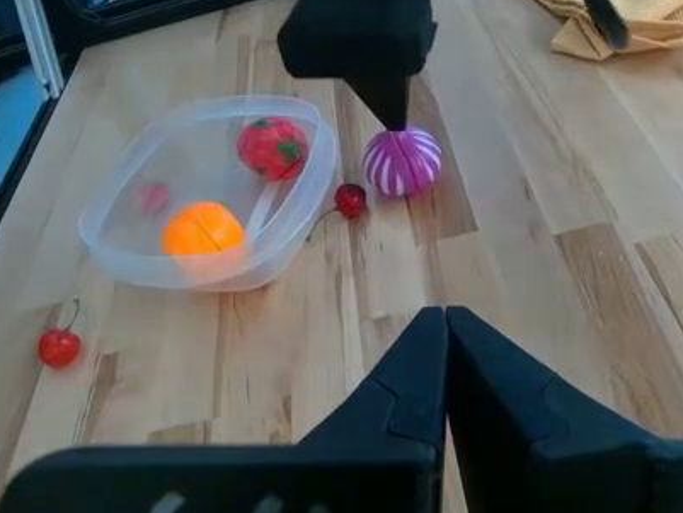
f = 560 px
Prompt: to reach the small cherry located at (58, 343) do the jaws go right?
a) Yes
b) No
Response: b

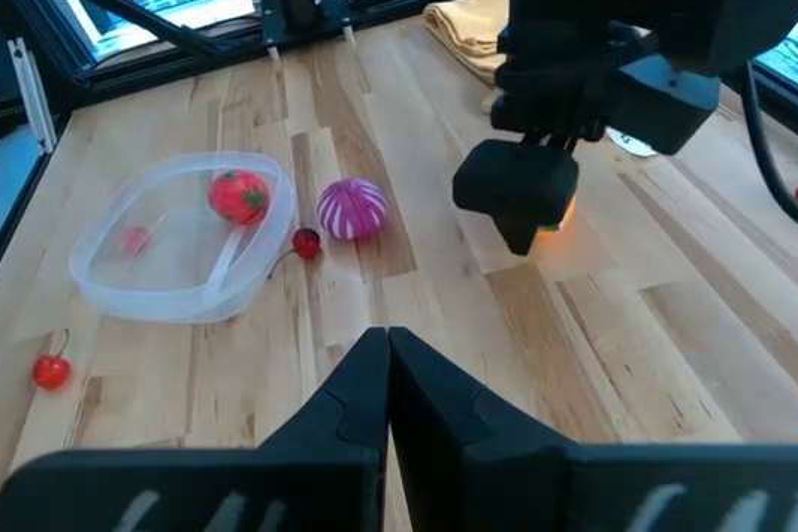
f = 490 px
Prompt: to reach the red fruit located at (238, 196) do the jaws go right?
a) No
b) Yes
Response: a

